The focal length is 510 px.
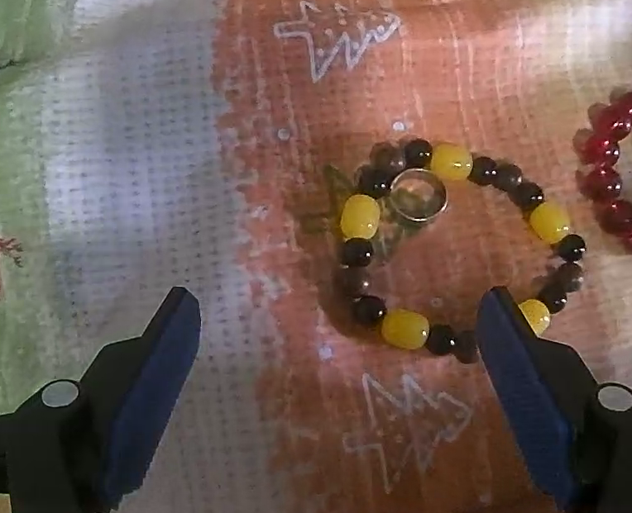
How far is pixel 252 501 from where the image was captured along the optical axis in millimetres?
140

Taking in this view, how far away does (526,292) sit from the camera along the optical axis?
15.6 centimetres

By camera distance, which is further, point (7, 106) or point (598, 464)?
point (7, 106)

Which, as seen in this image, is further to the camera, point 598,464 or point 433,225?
point 433,225

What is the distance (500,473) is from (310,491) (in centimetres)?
6.1

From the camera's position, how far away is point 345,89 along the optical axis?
16.4cm

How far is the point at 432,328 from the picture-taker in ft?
0.498

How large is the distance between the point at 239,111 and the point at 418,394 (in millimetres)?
108

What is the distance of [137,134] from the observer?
0.524ft

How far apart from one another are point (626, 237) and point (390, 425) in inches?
4.07

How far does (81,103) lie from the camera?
0.516ft

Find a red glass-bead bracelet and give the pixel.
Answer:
[602,188]

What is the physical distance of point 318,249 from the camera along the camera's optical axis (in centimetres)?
15.9

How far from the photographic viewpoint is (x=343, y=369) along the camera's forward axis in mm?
151

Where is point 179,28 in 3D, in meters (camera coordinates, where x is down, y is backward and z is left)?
(-0.077, -0.157, 0.048)

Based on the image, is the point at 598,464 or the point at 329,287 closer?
the point at 598,464

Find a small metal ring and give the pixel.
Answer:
[418,198]

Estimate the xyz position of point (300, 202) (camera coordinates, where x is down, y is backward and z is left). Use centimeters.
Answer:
(-1.7, -16.2, 0.5)

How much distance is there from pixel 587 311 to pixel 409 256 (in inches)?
2.57
